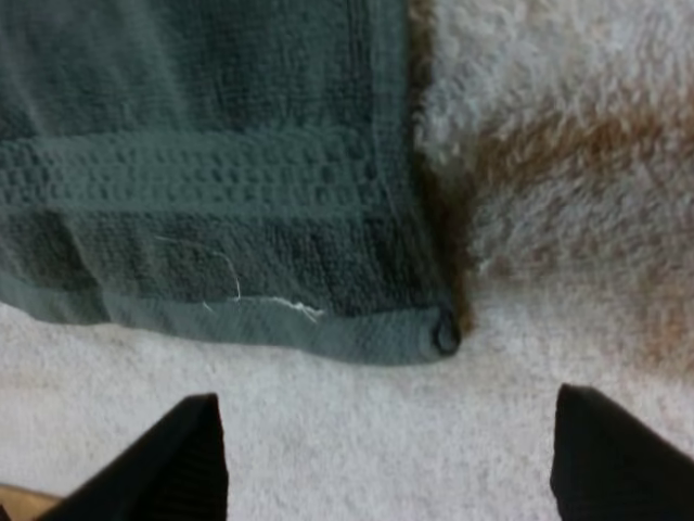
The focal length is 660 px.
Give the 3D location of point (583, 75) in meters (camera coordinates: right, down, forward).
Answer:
(0.048, -0.041, 0.140)

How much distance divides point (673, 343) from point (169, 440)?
4.73 inches

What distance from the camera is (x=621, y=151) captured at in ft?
0.471

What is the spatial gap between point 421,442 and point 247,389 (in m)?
0.075

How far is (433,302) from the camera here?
184 mm

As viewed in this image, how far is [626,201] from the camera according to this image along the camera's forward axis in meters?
0.148

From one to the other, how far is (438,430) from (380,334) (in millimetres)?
41

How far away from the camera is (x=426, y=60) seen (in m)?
0.157

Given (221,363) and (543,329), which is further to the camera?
(221,363)

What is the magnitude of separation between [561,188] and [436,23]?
0.048 metres

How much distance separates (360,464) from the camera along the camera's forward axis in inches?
9.57

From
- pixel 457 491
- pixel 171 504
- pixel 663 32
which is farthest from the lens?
pixel 457 491

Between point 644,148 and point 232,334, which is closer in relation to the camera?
point 644,148

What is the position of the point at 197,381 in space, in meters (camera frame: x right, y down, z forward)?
(-0.065, 0.046, 0.273)

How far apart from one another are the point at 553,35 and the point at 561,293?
0.063m

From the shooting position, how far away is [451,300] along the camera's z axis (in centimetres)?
18.3

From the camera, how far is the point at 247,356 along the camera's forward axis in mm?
249

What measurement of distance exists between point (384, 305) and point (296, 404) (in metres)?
0.076

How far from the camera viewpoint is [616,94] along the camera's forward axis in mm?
138

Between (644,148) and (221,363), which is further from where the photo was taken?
(221,363)

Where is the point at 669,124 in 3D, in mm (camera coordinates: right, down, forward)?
(64, -30, 136)

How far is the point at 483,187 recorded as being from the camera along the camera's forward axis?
6.47 inches

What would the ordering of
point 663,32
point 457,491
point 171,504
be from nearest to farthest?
point 171,504 < point 663,32 < point 457,491
